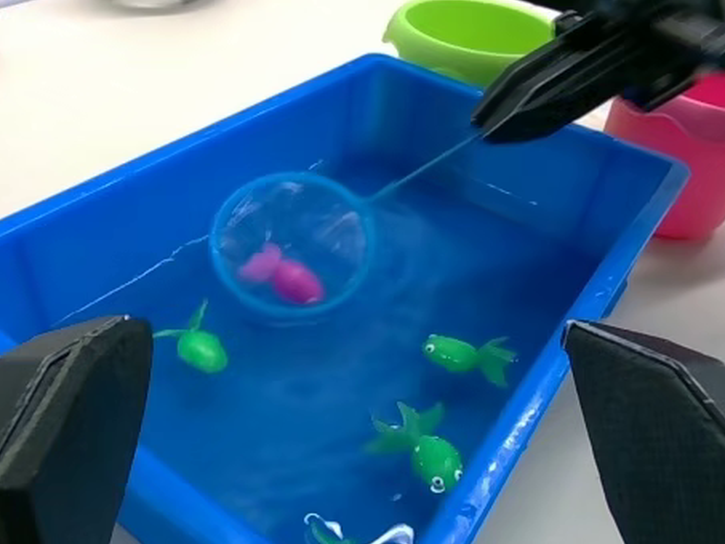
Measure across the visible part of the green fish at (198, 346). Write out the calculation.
Real size: about 2.4 cm
Edge pixels: (186, 328), (216, 372)
Apparent size = sqrt((216 - 186)^2 + (372 - 328)^2) = 53 px
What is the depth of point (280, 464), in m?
0.249
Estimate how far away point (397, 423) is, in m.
0.263
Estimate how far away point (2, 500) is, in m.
0.058
